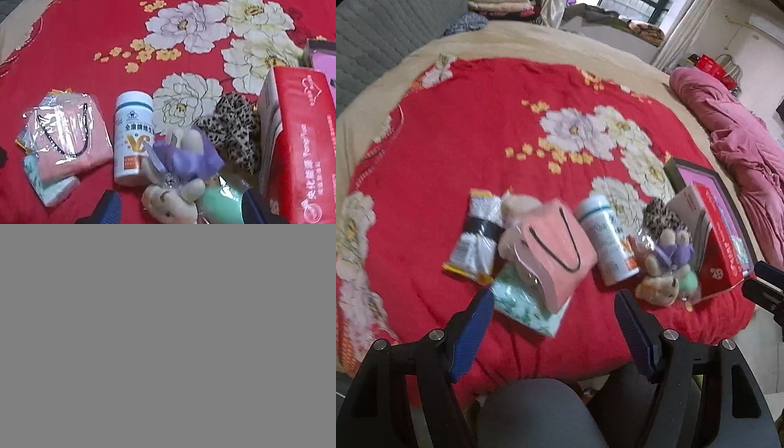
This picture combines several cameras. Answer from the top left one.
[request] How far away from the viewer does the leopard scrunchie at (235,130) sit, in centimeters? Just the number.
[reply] 24.7
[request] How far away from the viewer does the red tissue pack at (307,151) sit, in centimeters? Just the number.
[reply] 19.6
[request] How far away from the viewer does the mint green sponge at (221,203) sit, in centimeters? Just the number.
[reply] 22.5
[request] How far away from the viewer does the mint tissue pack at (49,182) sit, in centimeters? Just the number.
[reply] 25.8
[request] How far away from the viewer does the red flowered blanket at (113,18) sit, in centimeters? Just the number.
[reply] 46.7
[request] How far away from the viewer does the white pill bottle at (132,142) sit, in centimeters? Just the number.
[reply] 26.6
